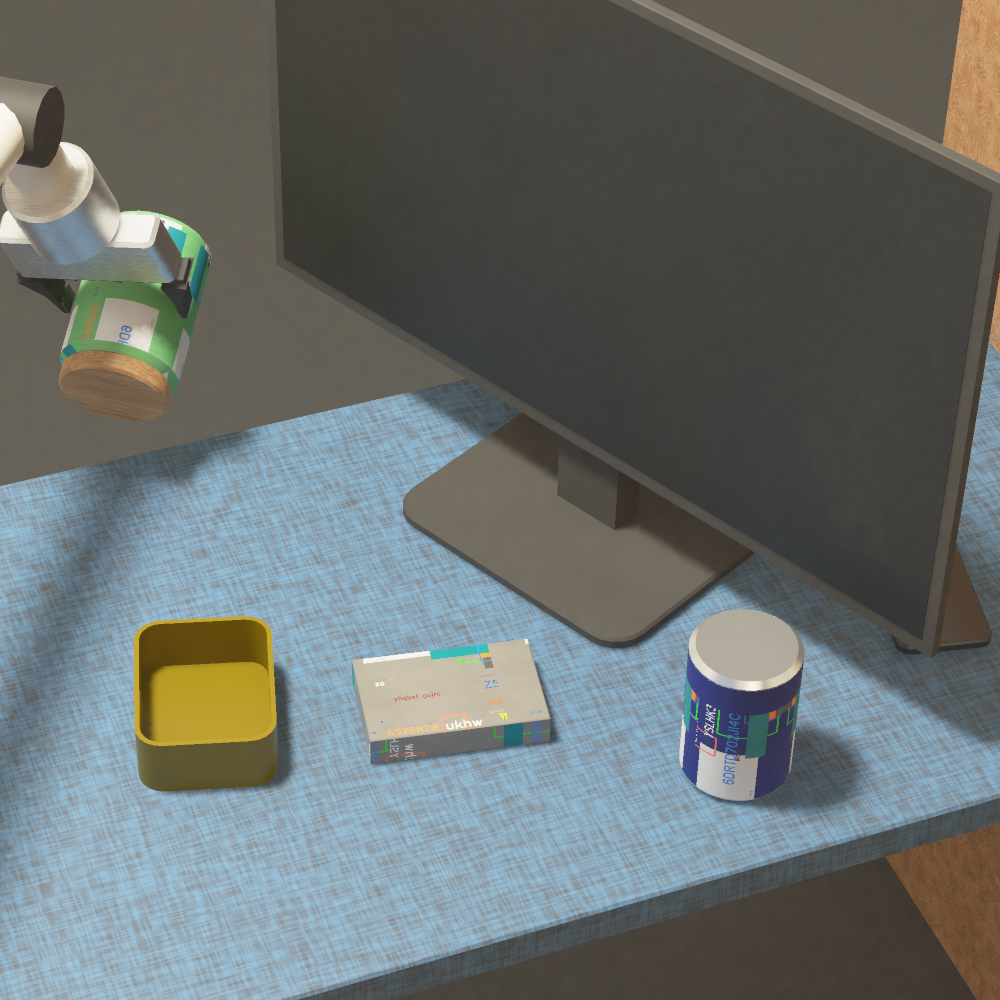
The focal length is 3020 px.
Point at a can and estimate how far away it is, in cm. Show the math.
Position in the image: (740, 704)
Endpoints: (728, 799), (751, 610)
Size in pixels = sqrt((751 - 728)^2 + (799 - 610)^2) = 190 px
Real size ≈ 12.6 cm
Depth = focal length * real size / size in pixels = 3020 * 12.6 / 190 = 200.3 cm
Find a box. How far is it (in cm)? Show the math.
Position in the image: (450, 701)
Endpoints: (359, 712), (541, 689)
Size in pixels = sqrt((541 - 359)^2 + (712 - 689)^2) = 183 px
Real size ≈ 12.3 cm
Depth = focal length * real size / size in pixels = 3020 * 12.3 / 183 = 203.0 cm
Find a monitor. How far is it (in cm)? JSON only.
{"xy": [648, 297], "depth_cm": 198.9}
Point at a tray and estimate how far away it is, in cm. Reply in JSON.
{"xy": [205, 704], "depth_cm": 203.1}
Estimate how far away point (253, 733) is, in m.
2.011
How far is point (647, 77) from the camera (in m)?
1.885
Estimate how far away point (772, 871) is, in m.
1.947
